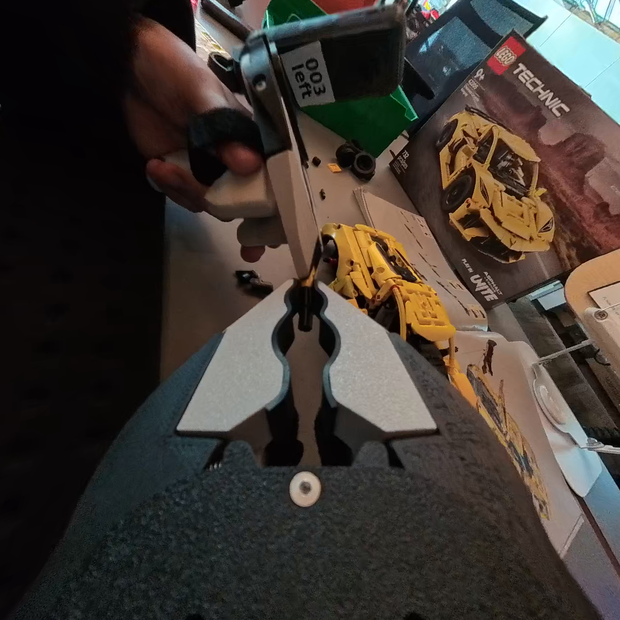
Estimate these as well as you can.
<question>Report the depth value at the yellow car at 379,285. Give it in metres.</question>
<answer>Approximately 0.248m.</answer>
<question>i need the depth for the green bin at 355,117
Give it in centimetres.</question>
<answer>Approximately 50.0cm.</answer>
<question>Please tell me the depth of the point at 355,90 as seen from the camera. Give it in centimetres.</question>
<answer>Approximately 19.4cm.</answer>
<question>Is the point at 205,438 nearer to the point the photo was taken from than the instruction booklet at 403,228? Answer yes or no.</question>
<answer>Yes.</answer>
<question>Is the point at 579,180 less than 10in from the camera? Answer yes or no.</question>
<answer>No.</answer>
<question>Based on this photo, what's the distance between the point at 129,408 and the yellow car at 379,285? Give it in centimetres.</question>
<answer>Approximately 21.0cm.</answer>
